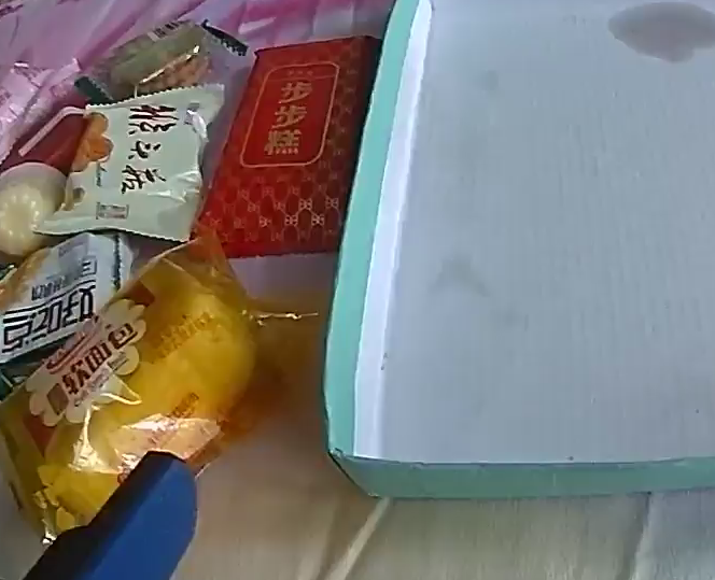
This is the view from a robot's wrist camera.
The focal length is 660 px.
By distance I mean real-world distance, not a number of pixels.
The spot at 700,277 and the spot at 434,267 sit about 83 mm from each other.
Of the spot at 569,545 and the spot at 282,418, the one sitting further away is the spot at 282,418.
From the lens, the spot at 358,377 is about 183 mm away.
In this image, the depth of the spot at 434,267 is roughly 208 mm.
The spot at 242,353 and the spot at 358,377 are 32 mm apart.
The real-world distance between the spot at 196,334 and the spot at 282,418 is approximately 40 mm.
